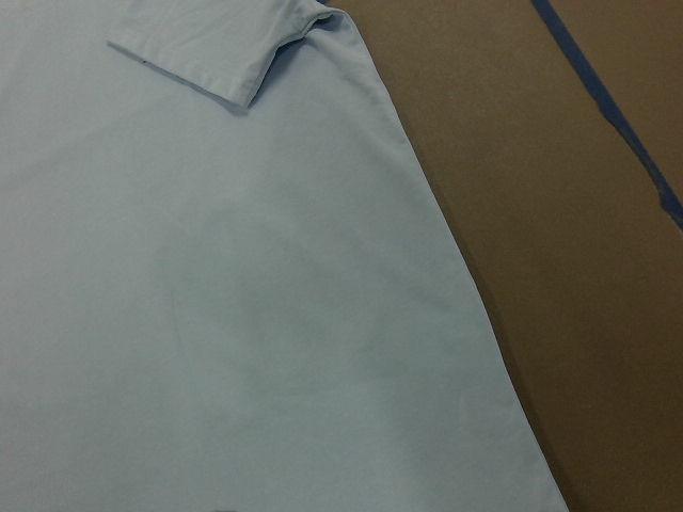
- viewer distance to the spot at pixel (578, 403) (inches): 10.3
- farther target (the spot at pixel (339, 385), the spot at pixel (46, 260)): spot at pixel (46, 260)
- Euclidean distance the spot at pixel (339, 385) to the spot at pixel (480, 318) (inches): 3.7
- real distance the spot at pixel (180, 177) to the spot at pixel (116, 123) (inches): 3.6
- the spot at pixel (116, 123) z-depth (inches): 16.4
